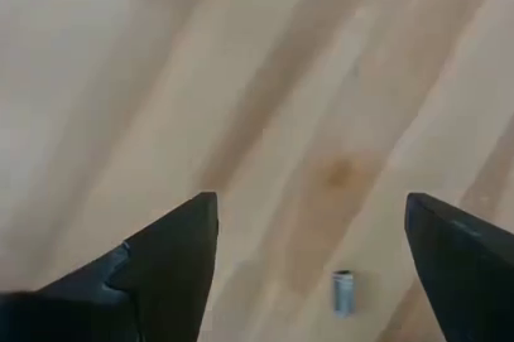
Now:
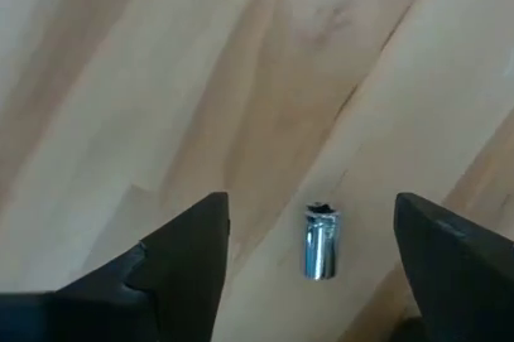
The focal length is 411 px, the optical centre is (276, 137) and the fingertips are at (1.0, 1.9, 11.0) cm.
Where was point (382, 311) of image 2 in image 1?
[391, 340]
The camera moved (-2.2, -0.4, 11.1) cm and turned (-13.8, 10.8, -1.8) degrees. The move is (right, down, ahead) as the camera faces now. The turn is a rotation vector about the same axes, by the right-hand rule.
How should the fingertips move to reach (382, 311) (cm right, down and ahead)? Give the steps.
Match in image 1: (391, 340)
Lens distortion: small
With the camera's turn undone = (391, 340) rotated by (13.8, -10.8, 1.8) degrees = (300, 226)
Disparity in y = 226 − 311 = -85 px
Pixels from centre = 226 − 137 = 89 px
Depth = (focal length × move down − pixels from centre × move ahead) / disparity = (411 × (-0.4) − 89 × 11.1) / (-85) = (-164.4 − 987.9) / (-85) = -1152.3 / (-85) = 13.6 cm
Right of the camera = (x − centre x) × depth / focal length = (382 − 276) × 13.6 / 411 = 3.5 cm
Down from the camera = (y − centre y) × depth / focal length = (311 − 137) × 13.6 / 411 = 5.8 cm
From the fingertips = (right, down, depth) − fingertips = (3.5, 5.8, 13.6) − (1.0, 1.9, 11.0) = (2.5, 3.9, 2.6) cm
Would closing now pinch that exact spot? no
